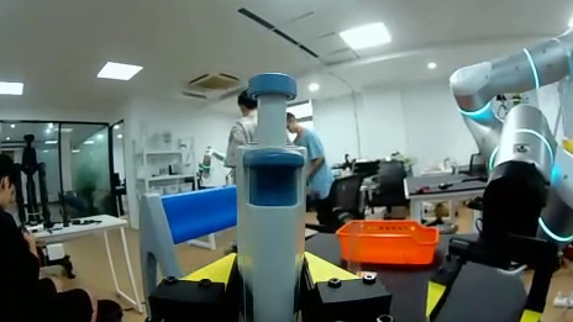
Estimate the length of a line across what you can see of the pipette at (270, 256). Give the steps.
Actual span ~ 2.0 cm
Edge pixels: (237, 256), (303, 257)
Span in pixels = sqrt((303 - 237)**2 + (257 - 256)**2) = 66 px
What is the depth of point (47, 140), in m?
4.029
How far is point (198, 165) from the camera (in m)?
5.446
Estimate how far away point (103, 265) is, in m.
2.486
